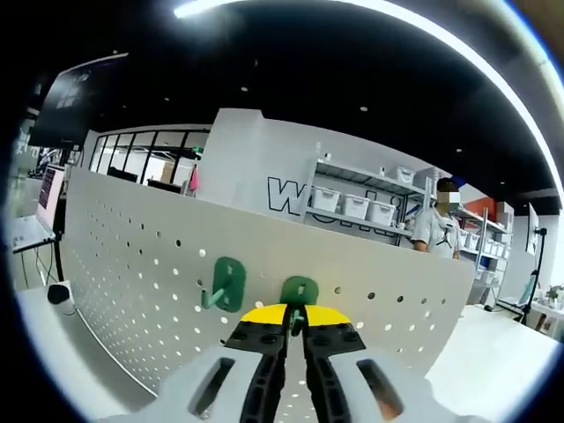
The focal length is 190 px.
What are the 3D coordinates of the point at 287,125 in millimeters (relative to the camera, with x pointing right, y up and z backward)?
(-70, 1343, -2532)

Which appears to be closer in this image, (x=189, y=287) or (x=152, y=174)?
(x=189, y=287)

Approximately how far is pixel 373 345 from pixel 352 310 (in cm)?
4.4

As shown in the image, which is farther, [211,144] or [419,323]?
[211,144]

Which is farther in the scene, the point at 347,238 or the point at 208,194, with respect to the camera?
the point at 208,194

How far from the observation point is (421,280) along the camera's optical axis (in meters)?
0.112

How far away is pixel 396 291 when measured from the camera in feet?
0.372

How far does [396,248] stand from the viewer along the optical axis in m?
0.115

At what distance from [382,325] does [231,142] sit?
2799mm

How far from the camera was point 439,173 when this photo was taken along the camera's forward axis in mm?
1942

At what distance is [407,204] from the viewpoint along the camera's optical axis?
2.364 m

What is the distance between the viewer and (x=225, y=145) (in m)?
2.463

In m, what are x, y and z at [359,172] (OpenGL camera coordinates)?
(0.765, 0.498, -1.977)

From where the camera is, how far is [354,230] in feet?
7.683

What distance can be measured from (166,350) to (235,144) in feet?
8.879

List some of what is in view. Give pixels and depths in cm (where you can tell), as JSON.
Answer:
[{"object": "mounted hook", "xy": [226, 284], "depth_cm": 12.3}, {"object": "green hook assembly", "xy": [300, 292], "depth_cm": 11.7}, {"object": "pegboard", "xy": [132, 256]}]

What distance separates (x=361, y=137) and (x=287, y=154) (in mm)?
1200

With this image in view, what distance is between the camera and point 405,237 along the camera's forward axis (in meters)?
2.161
